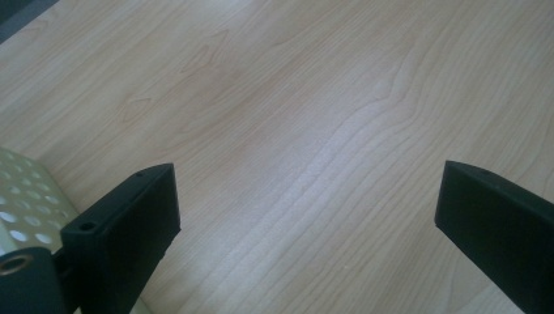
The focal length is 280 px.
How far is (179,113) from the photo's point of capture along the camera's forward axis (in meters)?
0.250

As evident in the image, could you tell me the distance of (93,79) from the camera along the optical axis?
27.4cm

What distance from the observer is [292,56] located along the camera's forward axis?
10.08 inches

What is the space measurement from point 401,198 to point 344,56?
130 mm

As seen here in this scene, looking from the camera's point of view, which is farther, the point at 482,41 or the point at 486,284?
the point at 482,41

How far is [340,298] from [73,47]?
34.2 cm

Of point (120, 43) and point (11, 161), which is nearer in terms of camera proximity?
point (11, 161)

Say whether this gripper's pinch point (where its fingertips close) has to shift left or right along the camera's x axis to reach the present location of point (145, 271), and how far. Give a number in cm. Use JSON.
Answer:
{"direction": "left", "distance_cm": 4.4}

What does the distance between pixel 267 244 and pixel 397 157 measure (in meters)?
0.117

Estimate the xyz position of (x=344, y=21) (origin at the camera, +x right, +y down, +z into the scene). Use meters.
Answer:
(0.062, -0.126, 0.262)

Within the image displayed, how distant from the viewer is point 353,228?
7.94 inches

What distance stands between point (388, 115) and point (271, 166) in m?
0.102

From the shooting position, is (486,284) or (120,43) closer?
(486,284)

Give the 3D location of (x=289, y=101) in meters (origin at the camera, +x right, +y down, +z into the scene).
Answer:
(0.010, -0.047, 0.241)

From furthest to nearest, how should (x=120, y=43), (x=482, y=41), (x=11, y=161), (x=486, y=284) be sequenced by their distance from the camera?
(x=120, y=43)
(x=482, y=41)
(x=11, y=161)
(x=486, y=284)

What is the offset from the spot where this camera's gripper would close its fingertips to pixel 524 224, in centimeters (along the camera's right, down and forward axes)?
(4.8, 0.8, -4.8)

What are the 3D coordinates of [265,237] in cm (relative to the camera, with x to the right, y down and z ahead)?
(-0.9, 5.8, 20.6)

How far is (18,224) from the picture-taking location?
0.157 metres

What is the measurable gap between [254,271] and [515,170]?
0.657ft

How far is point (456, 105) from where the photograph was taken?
22.3cm

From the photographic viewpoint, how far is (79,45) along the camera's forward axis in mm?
291

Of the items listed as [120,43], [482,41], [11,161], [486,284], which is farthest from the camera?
[120,43]

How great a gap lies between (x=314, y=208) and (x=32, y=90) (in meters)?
0.297

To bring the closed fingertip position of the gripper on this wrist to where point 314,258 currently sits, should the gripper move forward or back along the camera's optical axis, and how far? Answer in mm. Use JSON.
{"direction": "forward", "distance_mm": 85}

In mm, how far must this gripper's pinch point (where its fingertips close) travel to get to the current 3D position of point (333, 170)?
109

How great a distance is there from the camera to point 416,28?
0.824 feet

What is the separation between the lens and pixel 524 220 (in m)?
0.066
